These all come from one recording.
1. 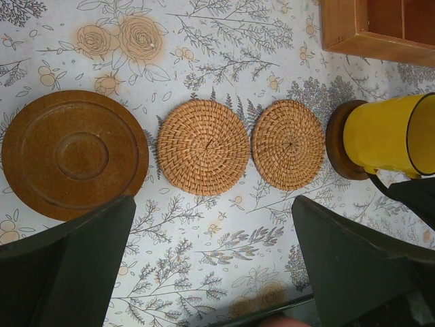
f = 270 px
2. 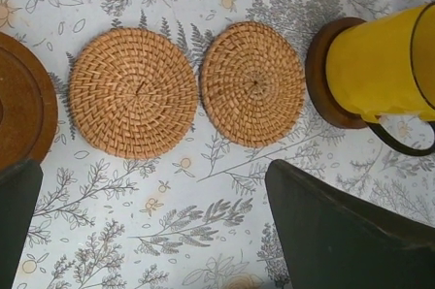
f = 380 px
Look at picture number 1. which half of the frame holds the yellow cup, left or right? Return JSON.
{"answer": "right"}
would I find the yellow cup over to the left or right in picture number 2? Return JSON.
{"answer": "right"}
